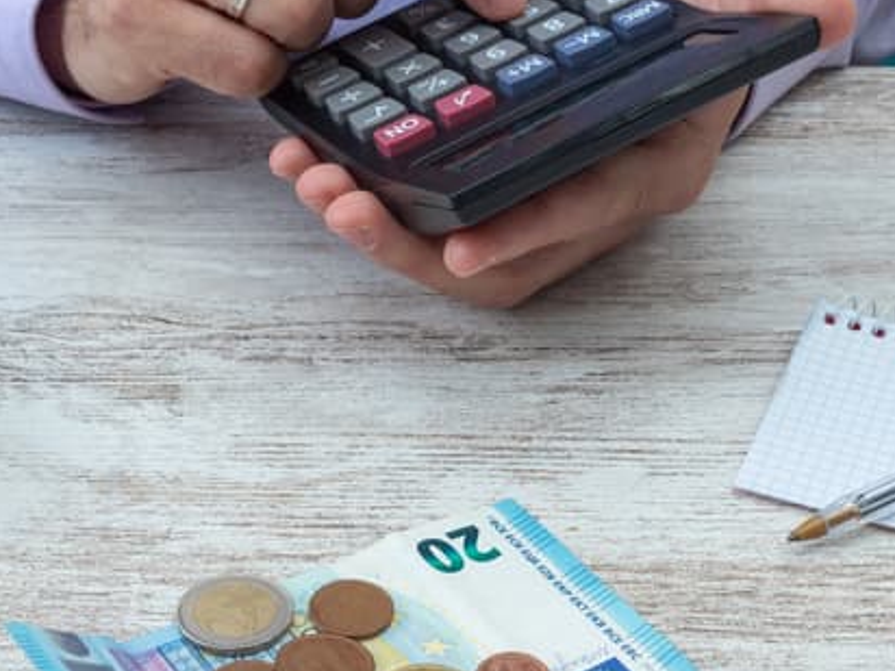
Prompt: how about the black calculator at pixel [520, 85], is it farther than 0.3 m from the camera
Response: yep

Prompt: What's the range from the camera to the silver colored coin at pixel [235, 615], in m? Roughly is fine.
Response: 0.60

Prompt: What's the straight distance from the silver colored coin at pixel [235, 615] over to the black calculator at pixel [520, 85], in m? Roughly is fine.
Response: 0.16

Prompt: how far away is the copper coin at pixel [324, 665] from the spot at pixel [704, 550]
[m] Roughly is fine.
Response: 0.10

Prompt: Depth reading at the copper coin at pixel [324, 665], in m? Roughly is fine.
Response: 0.59

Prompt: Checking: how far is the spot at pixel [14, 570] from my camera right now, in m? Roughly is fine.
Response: 0.62

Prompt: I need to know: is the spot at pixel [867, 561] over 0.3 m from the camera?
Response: yep

